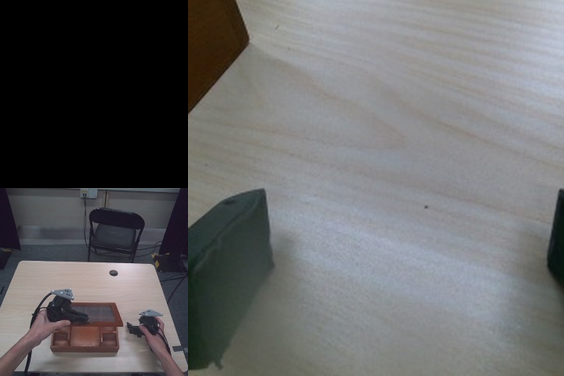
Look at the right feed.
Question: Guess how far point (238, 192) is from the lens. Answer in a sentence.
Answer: The estimated depth of point (238, 192) from the camera is 0.115 m.

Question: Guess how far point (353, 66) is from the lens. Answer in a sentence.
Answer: The estimated depth of point (353, 66) from the camera is 0.139 m.

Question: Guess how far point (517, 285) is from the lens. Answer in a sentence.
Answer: The estimated depth of point (517, 285) from the camera is 0.097 m.

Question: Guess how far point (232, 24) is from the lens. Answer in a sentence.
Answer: The estimated depth of point (232, 24) from the camera is 0.138 m.

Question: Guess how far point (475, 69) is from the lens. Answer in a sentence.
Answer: The estimated depth of point (475, 69) from the camera is 0.137 m.

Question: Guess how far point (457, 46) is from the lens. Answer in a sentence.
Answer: The estimated depth of point (457, 46) from the camera is 0.144 m.

